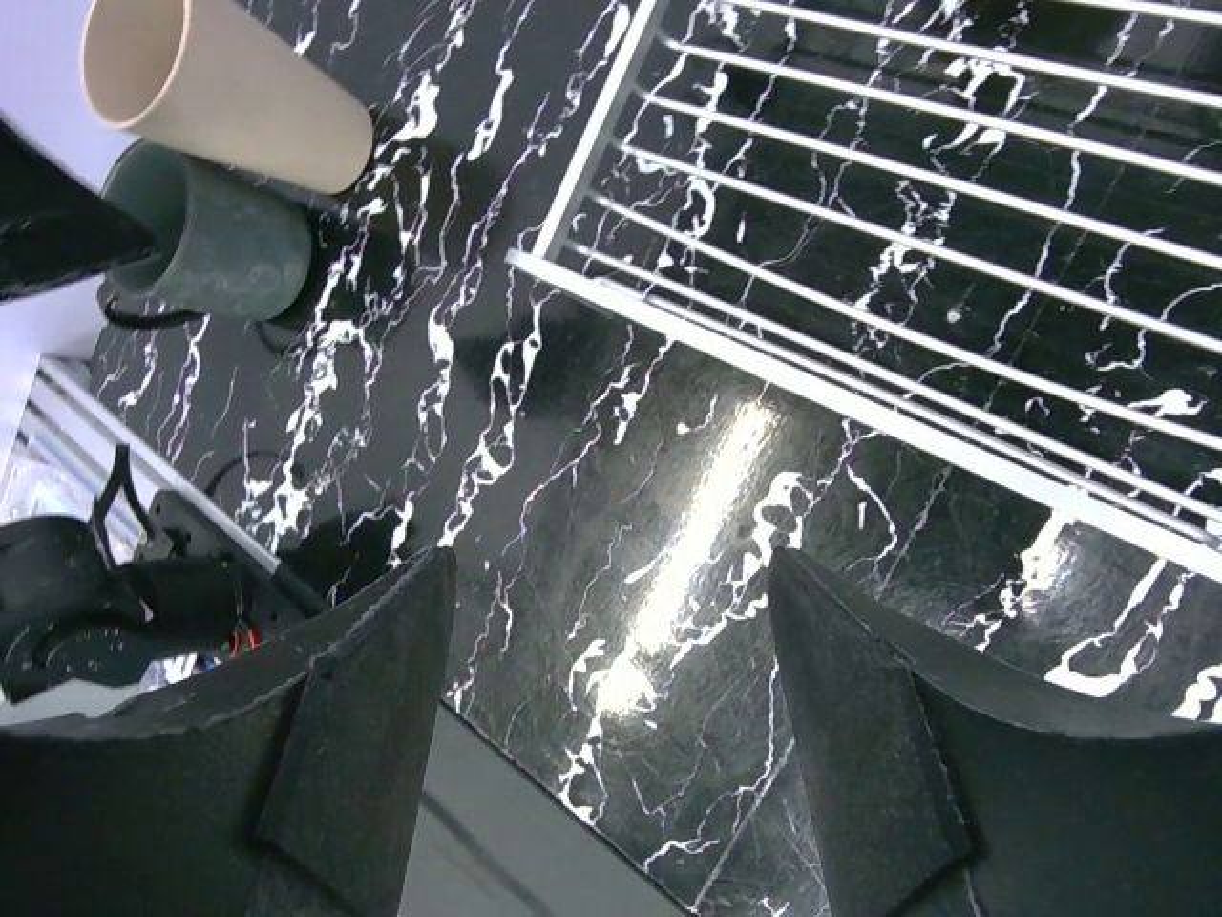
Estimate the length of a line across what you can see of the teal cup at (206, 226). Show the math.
True size ≈ 8.2 cm
Edge pixels: (178, 308), (226, 171)
Size in pixels = sqrt((226 - 178)^2 + (308 - 171)^2) = 145 px
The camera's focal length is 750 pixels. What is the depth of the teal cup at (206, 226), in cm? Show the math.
Distance from the camera = focal length * true size / size in pixels = 750 * 8.2 / 145 = 42.4 cm
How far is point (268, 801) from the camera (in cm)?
7.0
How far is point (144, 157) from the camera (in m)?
0.427
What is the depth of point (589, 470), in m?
0.379
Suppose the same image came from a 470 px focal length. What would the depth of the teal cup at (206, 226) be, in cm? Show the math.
Distance from the camera = focal length * true size / size in pixels = 470 * 8.2 / 145 = 26.6 cm
